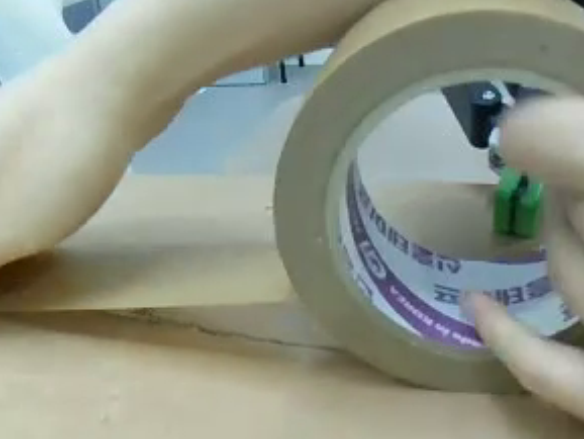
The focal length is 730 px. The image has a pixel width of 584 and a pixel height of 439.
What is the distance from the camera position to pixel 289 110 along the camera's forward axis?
0.782 metres

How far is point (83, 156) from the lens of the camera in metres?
0.222

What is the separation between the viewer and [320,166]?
0.179 meters

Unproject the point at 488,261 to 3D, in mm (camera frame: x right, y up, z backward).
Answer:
(71, -14, -254)

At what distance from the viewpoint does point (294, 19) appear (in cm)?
21.2

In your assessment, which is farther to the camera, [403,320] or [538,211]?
[538,211]

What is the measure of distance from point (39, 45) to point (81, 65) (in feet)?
1.482

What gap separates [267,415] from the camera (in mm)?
197

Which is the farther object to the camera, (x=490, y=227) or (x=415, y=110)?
(x=415, y=110)

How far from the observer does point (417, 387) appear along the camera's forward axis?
0.205 meters

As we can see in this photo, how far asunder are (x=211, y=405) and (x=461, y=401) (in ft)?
0.237

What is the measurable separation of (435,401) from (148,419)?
0.082 metres

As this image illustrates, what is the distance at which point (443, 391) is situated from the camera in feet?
0.666

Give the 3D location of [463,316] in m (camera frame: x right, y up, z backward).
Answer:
(0.053, -0.029, -0.217)

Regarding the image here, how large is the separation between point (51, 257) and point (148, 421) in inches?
4.40

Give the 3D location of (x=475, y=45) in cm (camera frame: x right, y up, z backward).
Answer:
(4.2, 4.1, -16.0)

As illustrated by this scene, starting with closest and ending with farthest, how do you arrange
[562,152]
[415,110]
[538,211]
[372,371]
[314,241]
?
[562,152], [314,241], [372,371], [538,211], [415,110]

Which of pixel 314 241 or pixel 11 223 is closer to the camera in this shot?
pixel 314 241

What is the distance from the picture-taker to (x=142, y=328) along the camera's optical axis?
0.795 ft

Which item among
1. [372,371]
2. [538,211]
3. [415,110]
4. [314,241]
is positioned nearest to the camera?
[314,241]

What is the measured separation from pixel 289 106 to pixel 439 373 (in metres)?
0.625

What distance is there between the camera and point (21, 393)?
0.692 ft
